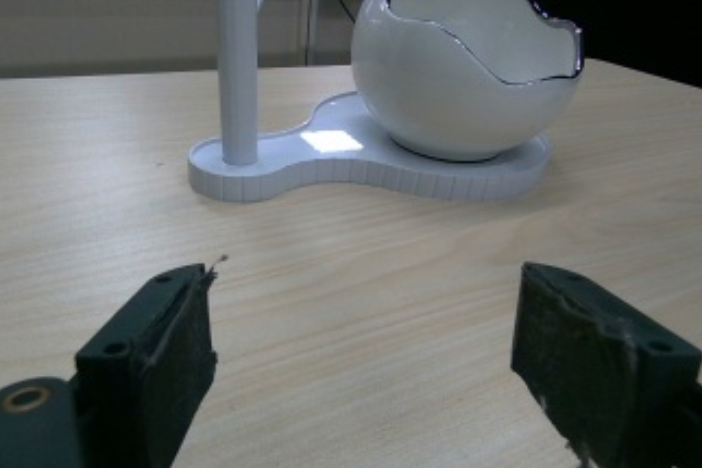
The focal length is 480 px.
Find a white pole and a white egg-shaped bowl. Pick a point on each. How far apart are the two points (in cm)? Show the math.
White pole: at (232, 125), depth ≈ 25.2 cm
White egg-shaped bowl: at (469, 64), depth ≈ 23.0 cm
Difference in the image plane ≈ 12.3 cm
Depth difference = 25.2 - 23.0 = 2.2 cm
Straight-line distance = sqrt(difference in the image plane^2 + depth difference^2) = sqrt(12.3^2 + 2.2^2) = 12.5 cm
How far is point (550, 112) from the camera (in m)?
0.257
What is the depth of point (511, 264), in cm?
23.5
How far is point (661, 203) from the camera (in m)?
0.310
